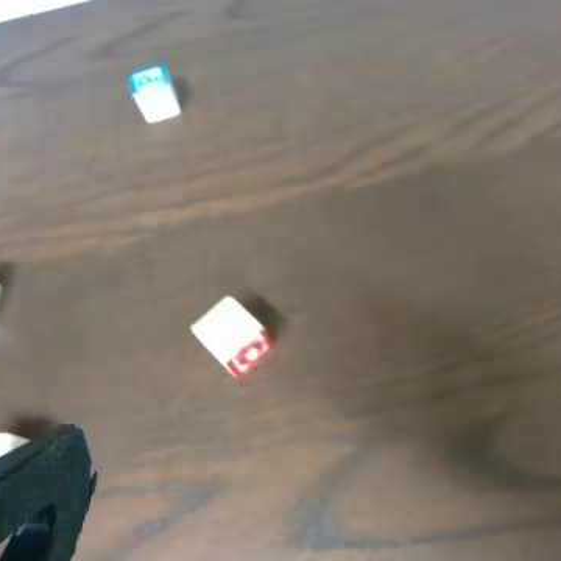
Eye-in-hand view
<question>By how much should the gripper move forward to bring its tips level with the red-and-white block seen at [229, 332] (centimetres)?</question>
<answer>Still 17.5 cm.</answer>
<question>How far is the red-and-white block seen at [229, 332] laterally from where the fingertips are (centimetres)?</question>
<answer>Should be 5.6 cm to the left.</answer>
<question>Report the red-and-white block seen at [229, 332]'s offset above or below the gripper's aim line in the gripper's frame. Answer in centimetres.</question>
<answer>You'd move 7.5 cm down.</answer>
